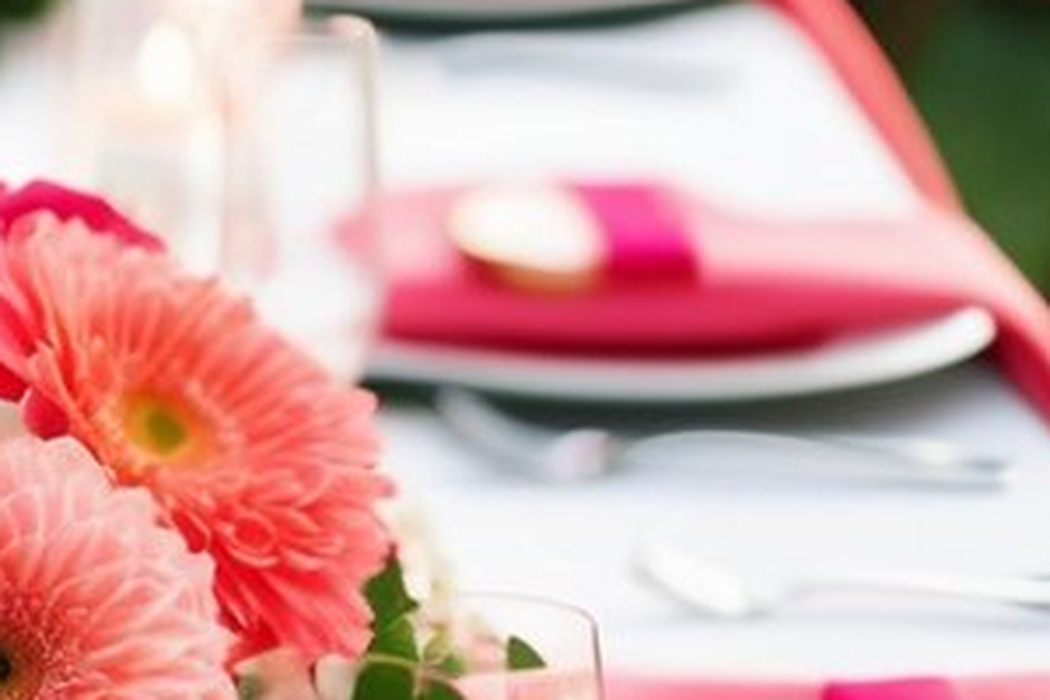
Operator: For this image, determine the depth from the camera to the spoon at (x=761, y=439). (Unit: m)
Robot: Roughly 2.694 m.
